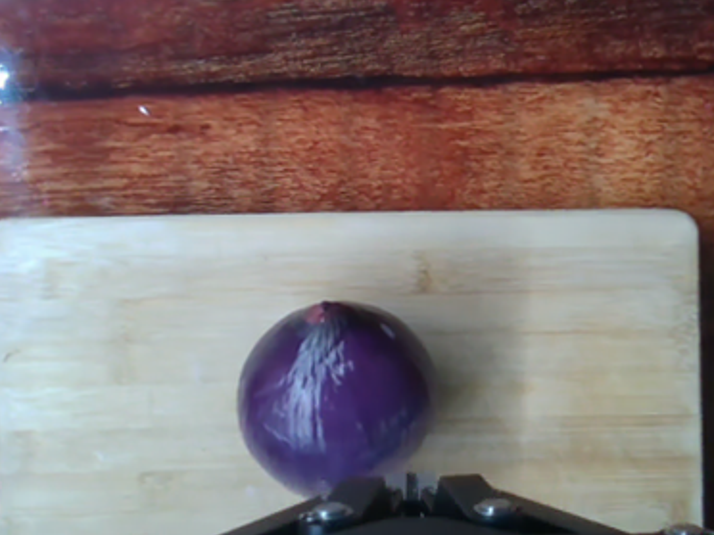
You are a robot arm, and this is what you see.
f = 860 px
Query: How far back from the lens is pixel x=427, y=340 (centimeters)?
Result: 41.0
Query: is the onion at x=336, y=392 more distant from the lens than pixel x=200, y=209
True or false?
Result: False
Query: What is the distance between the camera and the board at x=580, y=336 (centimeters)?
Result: 40.5
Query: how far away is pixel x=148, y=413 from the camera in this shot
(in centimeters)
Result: 41.8
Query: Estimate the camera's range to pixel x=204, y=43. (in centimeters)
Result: 43.1
